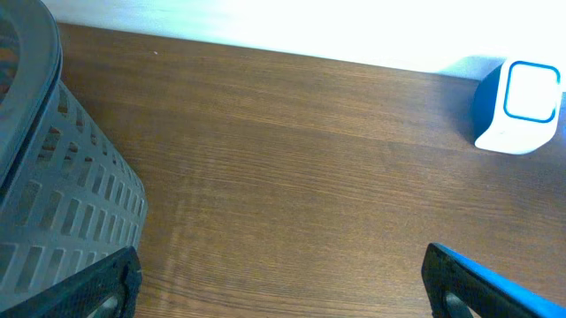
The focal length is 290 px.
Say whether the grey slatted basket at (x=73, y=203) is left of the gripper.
yes
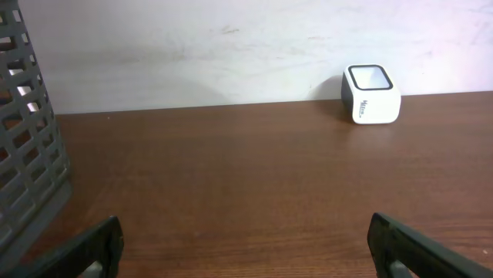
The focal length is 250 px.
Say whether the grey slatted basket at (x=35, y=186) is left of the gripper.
yes
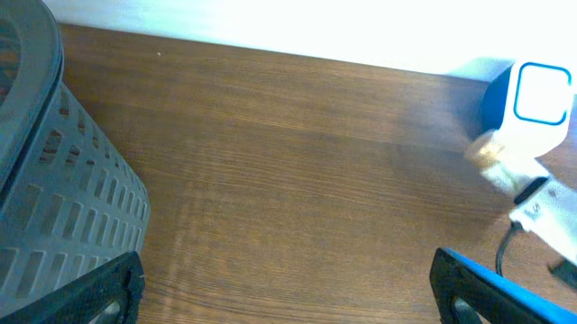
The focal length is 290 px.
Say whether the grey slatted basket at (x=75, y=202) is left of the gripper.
yes
